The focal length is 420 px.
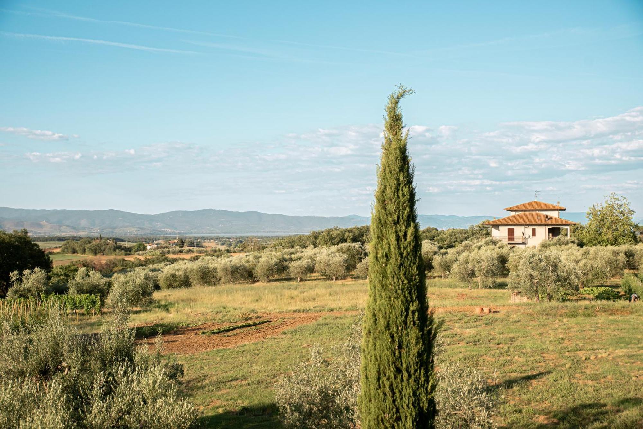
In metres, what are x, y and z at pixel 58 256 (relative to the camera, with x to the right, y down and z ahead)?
(-42.23, 6.77, 67.81)

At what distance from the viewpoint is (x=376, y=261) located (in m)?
5.86

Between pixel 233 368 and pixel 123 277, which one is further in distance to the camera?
pixel 123 277

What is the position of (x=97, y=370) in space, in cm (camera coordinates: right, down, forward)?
(-362, 252, 682)

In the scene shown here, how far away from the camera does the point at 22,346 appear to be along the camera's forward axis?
23.5 ft

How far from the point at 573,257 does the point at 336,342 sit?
20.8m

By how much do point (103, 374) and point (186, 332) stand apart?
40.0ft

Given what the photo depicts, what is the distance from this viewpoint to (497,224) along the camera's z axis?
4841cm

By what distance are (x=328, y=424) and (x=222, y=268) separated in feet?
114

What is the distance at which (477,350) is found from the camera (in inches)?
494

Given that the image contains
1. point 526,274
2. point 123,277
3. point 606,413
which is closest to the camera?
point 606,413

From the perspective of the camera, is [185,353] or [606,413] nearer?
[606,413]

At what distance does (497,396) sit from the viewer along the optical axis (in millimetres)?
8562

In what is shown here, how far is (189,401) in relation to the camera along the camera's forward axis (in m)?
8.62

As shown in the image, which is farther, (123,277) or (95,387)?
(123,277)

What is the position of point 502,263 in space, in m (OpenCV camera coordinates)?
(16.14, 4.32, 37.53)

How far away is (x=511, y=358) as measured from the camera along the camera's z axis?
38.6ft

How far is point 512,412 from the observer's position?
797cm

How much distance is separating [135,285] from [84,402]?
1927 cm

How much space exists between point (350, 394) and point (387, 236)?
2.50 m

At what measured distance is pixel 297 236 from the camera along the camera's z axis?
78438 mm

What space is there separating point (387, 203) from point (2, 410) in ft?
17.5

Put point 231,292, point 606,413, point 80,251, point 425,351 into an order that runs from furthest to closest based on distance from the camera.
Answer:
point 80,251 > point 231,292 > point 606,413 > point 425,351
